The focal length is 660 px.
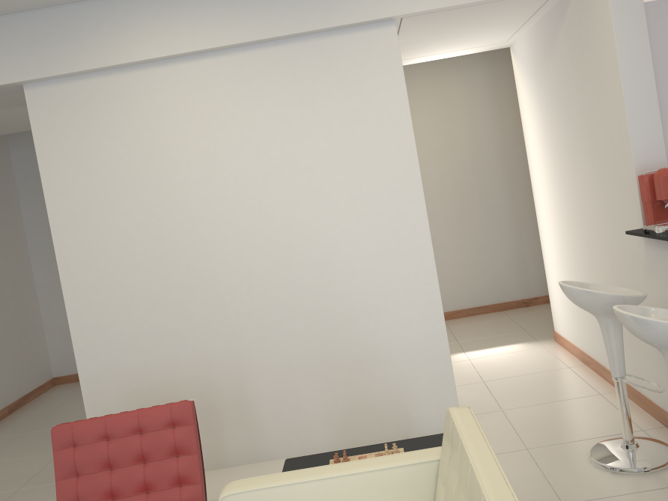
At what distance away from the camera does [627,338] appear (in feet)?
14.3

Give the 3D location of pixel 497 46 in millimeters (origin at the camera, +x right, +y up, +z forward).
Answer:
(1471, 1831, 5847)

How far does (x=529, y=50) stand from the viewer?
5.36 metres

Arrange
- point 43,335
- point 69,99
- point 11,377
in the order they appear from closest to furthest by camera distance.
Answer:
point 69,99 < point 11,377 < point 43,335

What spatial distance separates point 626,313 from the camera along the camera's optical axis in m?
2.74

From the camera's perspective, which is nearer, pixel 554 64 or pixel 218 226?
pixel 218 226

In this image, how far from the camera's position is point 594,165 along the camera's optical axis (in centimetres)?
436

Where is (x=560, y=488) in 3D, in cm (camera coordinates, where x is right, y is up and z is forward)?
(118, -124, 347)

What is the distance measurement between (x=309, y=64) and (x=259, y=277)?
145cm

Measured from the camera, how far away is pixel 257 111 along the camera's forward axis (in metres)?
4.35

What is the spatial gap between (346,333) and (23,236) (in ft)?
16.9

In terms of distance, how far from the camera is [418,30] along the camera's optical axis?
185 inches

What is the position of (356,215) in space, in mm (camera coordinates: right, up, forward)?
(147, 234, 4389)

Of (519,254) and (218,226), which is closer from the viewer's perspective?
(218,226)

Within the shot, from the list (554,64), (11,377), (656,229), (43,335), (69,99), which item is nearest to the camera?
(656,229)

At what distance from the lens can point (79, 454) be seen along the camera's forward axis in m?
3.30

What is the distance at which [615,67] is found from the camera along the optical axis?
3745 millimetres

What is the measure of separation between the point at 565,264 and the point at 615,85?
1.99m

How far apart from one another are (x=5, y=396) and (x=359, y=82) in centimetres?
525

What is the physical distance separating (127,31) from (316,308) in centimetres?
218

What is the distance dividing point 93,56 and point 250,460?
287 cm

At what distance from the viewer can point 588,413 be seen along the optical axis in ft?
14.3

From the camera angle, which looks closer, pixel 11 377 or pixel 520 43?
pixel 520 43
